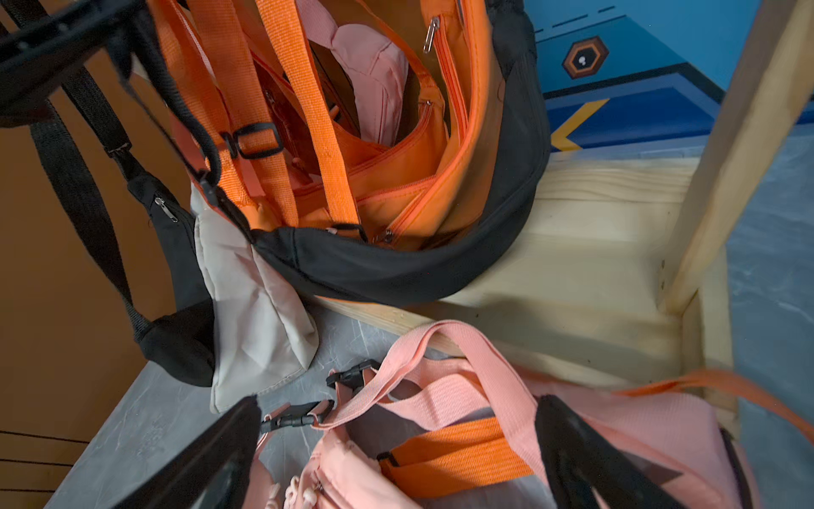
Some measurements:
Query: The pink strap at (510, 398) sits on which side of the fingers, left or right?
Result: Right
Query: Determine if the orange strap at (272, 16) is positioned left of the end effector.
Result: Yes
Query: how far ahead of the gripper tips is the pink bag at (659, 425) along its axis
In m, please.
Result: 0.044 metres
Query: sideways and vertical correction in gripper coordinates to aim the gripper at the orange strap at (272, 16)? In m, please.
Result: Left by 0.079 metres / up by 0.129 metres
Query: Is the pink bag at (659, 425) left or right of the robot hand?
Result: Right
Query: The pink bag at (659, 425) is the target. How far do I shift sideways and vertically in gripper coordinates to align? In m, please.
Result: Right by 0.150 metres / down by 0.071 metres
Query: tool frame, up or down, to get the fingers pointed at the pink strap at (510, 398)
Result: Down
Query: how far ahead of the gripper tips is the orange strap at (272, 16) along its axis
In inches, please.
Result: 6.0 inches
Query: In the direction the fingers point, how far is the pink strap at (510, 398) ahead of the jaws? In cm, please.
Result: 8.6 centimetres
